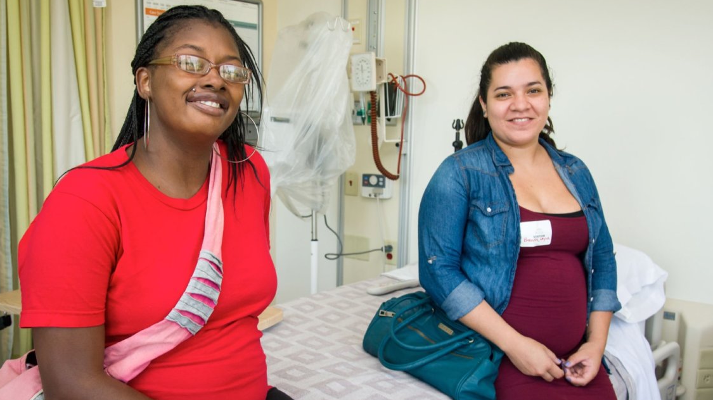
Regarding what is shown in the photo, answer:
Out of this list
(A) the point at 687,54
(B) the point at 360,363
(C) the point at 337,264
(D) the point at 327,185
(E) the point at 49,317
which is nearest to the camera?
(E) the point at 49,317

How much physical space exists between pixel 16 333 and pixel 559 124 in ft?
8.10

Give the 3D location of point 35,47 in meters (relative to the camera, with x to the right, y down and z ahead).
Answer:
(-1.36, -0.65, 2.27)

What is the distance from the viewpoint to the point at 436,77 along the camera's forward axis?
259 cm

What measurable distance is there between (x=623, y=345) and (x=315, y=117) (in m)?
1.44

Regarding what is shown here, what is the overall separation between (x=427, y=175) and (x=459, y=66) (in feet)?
1.77

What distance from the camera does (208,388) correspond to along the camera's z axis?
3.22 ft

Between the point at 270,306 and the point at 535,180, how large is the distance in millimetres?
1050

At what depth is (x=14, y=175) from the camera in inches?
89.5

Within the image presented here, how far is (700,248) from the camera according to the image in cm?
194

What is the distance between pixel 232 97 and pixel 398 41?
1889 mm

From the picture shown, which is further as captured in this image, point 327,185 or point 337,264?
point 337,264

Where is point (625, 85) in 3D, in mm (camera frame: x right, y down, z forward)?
(1030, -438, 2059)

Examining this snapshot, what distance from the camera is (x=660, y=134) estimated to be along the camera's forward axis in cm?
199

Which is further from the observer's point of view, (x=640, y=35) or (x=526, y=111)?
(x=640, y=35)

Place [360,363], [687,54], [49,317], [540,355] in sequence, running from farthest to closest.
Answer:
[687,54] → [360,363] → [540,355] → [49,317]

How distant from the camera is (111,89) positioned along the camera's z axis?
262cm

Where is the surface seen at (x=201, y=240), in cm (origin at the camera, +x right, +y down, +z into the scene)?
(-29, 8, 99)

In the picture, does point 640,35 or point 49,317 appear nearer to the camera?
point 49,317

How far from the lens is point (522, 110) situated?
4.68ft

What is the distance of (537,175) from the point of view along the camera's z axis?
150 centimetres

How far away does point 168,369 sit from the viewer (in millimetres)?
947

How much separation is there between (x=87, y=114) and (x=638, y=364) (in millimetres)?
2356
